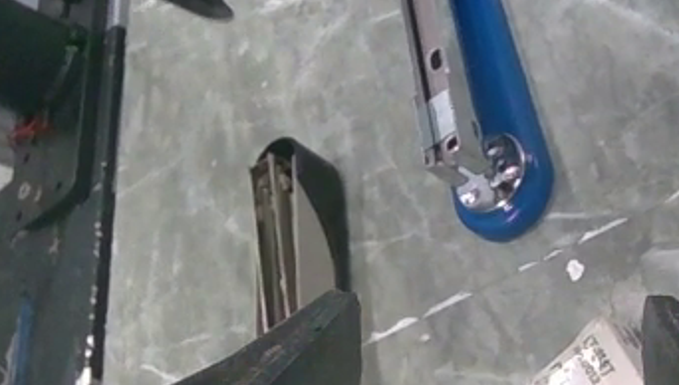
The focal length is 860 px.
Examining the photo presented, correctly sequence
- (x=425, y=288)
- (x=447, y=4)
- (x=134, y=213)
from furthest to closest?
(x=134, y=213), (x=447, y=4), (x=425, y=288)

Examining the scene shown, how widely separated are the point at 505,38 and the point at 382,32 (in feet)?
0.245

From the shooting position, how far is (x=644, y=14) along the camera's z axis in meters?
0.272

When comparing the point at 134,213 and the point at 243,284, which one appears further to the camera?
the point at 134,213

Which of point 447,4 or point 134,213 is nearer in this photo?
point 447,4

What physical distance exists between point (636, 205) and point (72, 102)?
380mm

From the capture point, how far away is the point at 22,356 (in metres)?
0.493

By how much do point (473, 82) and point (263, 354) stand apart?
199 mm

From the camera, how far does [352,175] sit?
0.354 metres

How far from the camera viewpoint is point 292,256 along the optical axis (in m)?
0.323

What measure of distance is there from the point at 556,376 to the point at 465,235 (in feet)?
0.252

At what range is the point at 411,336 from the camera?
301 millimetres

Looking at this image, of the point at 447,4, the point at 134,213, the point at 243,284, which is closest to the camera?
the point at 447,4

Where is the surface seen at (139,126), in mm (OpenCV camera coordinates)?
(-104, -36, 500)

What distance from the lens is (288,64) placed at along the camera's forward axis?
416 millimetres

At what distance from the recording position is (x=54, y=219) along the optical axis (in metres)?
0.523

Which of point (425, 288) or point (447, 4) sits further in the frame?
point (447, 4)

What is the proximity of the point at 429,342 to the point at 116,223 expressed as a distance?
238 mm

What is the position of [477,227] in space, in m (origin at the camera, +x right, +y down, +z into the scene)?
(0.046, 0.012, 0.284)

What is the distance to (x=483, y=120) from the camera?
29.1 cm

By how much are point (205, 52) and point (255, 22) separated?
3.9 cm

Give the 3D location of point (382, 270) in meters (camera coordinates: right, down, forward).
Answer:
(0.017, 0.029, 0.322)

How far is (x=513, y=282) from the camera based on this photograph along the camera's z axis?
0.905 ft
